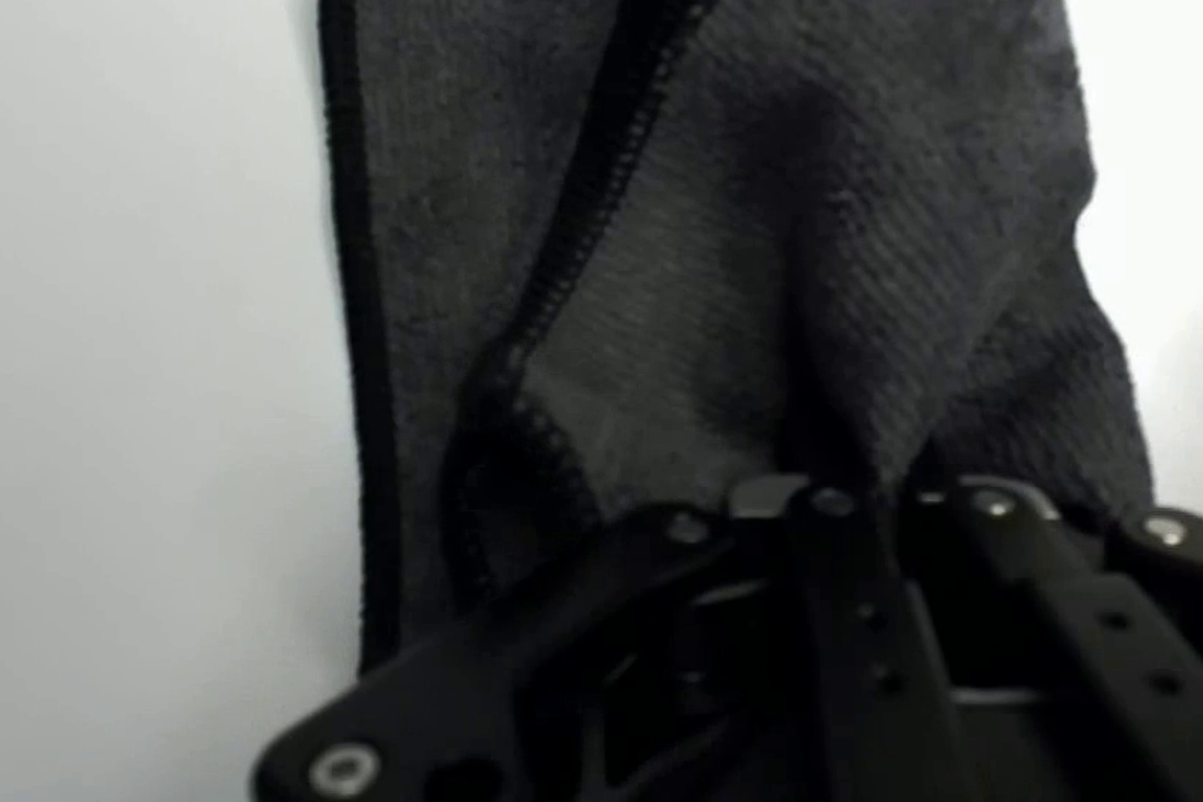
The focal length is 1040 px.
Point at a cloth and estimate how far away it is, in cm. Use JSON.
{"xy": [710, 145], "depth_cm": 14.1}
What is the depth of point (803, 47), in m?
0.13
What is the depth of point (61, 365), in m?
0.17
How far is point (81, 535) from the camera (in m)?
0.17
